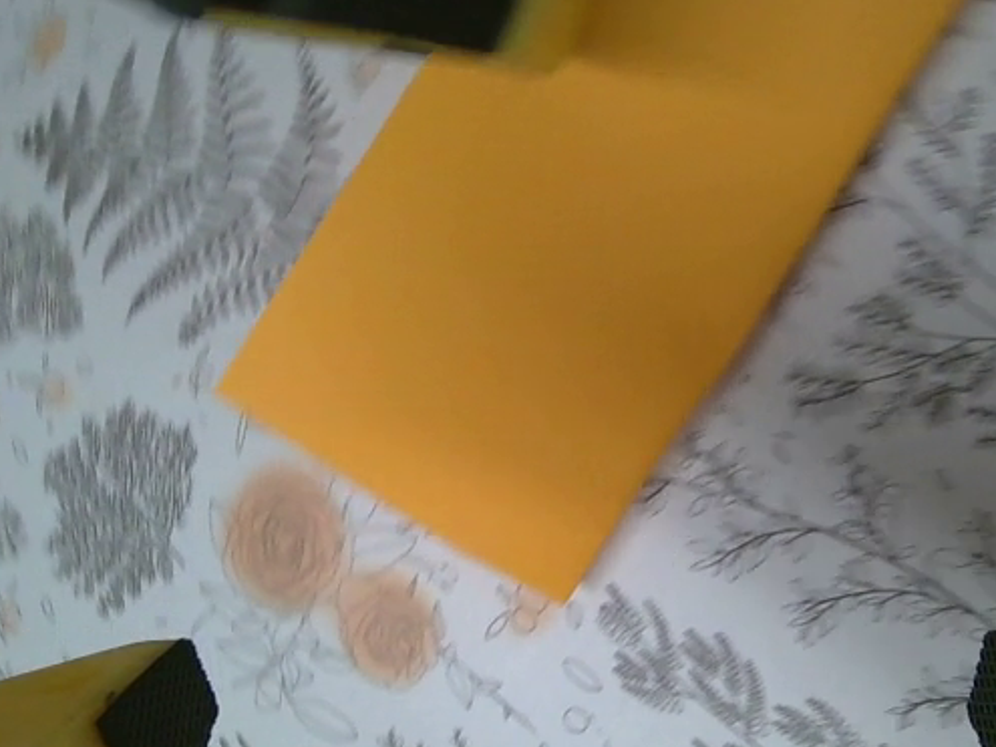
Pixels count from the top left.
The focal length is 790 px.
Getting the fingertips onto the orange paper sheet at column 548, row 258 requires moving 0.9 cm to the left, 1.8 cm up and 11.0 cm forward.
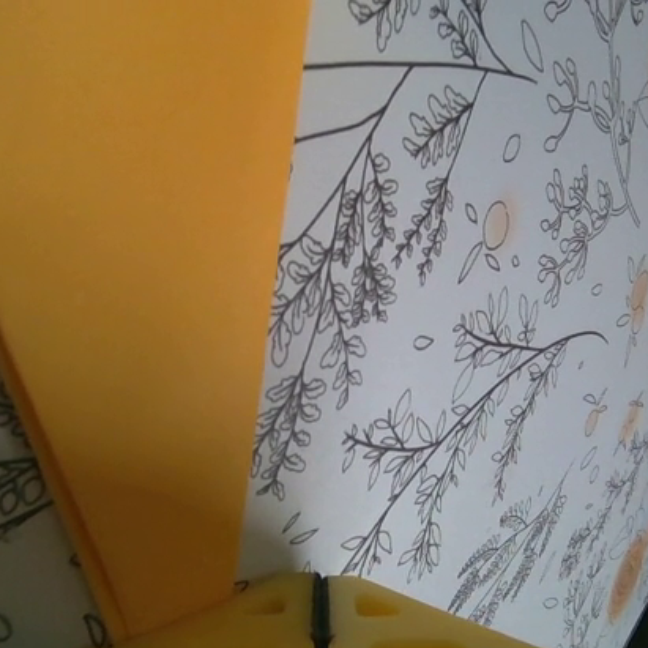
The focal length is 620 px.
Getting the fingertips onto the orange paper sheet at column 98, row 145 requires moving 2.1 cm to the left, 6.7 cm up and 1.0 cm back.
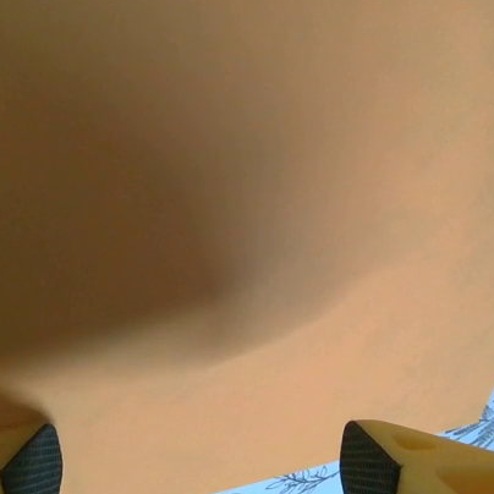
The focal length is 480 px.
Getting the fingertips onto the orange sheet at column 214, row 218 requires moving 0.3 cm to the right, 4.1 cm up and 1.6 cm forward.
